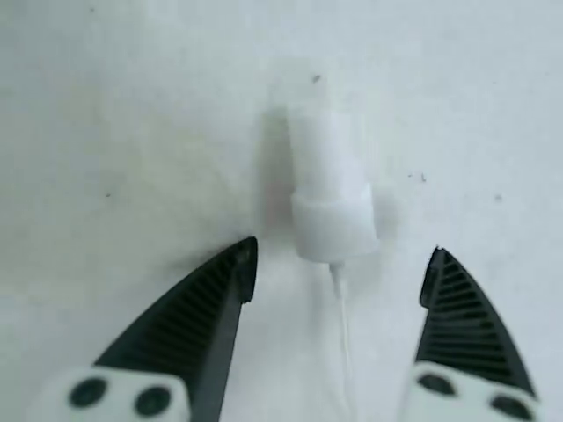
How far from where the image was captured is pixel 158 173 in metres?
0.127

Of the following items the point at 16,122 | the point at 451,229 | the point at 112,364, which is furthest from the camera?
the point at 451,229

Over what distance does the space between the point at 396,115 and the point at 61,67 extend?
108mm

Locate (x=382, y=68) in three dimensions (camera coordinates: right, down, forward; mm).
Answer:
(32, -50, 137)

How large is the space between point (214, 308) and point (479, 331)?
0.065 metres

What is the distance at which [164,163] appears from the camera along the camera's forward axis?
12.7 cm

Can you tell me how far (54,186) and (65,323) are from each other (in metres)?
0.046

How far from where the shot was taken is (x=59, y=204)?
122mm

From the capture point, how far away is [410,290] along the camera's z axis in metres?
0.162

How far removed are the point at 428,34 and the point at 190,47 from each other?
0.267 ft

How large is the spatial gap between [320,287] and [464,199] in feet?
0.222

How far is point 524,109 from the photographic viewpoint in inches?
6.14

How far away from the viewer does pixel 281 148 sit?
135 mm

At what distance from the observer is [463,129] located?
0.496 feet

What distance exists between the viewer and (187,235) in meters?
0.134

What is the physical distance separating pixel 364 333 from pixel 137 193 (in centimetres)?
10.3

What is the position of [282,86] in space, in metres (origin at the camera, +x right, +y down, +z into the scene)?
(-0.002, -0.041, 0.130)

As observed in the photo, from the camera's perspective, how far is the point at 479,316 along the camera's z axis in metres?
0.098

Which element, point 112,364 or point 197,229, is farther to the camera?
point 197,229

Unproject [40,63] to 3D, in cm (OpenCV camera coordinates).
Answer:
(-7.0, -4.2, 11.2)

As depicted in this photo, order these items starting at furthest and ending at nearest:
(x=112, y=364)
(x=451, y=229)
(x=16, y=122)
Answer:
1. (x=451, y=229)
2. (x=16, y=122)
3. (x=112, y=364)

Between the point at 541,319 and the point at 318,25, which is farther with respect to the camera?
the point at 541,319
